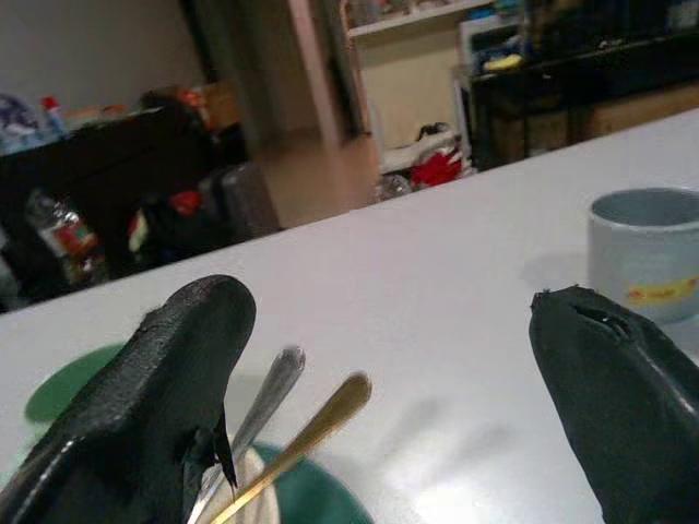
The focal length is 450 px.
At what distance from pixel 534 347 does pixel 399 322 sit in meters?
0.301

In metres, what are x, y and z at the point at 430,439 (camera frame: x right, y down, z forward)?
(0.048, 0.109, 0.277)

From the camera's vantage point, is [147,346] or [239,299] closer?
[147,346]

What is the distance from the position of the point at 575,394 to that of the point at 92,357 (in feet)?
1.069

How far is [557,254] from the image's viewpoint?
434 millimetres

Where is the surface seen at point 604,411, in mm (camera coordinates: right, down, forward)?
(42, 25, 75)

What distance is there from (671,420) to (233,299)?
0.247 ft

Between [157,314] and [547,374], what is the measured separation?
0.250 ft

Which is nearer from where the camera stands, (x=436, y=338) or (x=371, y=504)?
(x=371, y=504)

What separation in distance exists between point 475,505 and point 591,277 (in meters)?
0.199

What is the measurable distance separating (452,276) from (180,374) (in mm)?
397

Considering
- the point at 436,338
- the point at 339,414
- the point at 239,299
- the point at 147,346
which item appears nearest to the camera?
the point at 147,346

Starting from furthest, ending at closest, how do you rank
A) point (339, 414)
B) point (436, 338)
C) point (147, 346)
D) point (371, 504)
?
point (436, 338)
point (371, 504)
point (339, 414)
point (147, 346)

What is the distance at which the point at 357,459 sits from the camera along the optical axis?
0.276m

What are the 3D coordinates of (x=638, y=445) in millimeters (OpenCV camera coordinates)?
(43, 28, 67)

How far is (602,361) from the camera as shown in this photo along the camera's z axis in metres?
0.075

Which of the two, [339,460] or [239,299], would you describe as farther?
[339,460]

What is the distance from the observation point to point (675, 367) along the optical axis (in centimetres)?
6.5

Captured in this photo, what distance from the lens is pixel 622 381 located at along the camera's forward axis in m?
0.070

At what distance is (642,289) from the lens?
31.0 cm

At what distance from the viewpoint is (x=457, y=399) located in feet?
0.988

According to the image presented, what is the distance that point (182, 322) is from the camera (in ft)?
0.241

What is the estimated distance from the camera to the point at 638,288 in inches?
12.24
